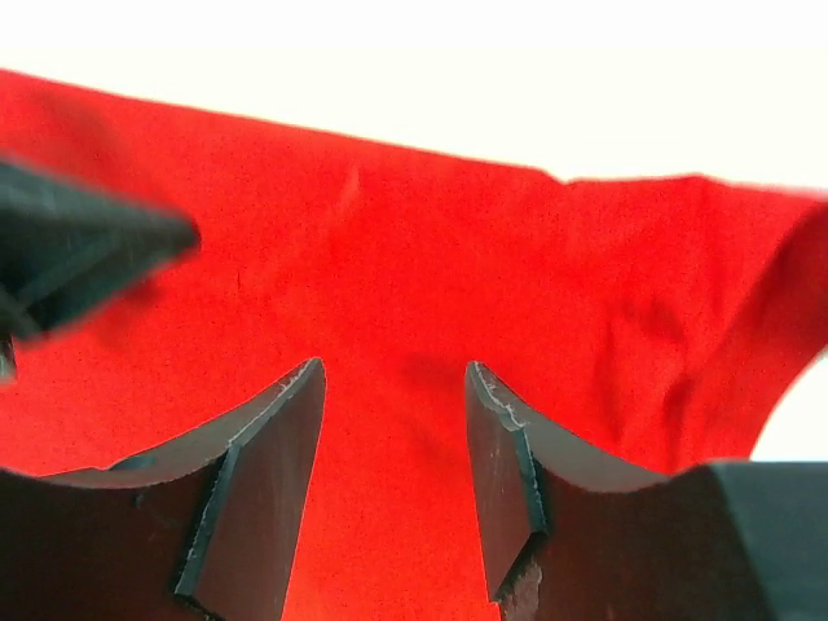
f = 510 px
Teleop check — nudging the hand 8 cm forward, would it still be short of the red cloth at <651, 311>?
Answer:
No.
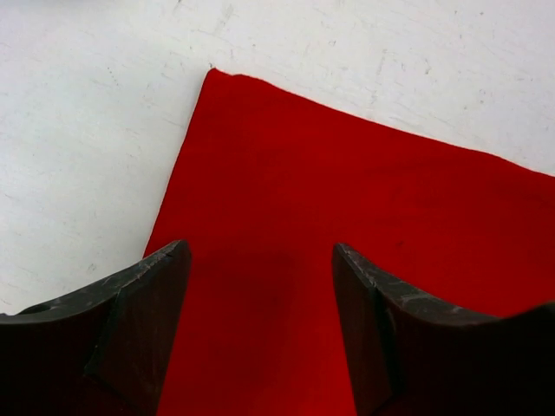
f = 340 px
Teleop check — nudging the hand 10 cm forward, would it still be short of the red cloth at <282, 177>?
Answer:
No.
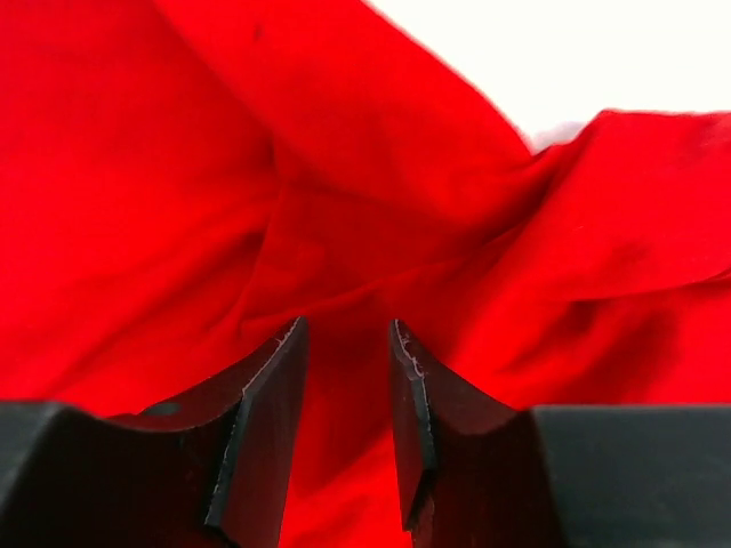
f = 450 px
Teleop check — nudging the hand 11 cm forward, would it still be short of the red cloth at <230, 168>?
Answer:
No.
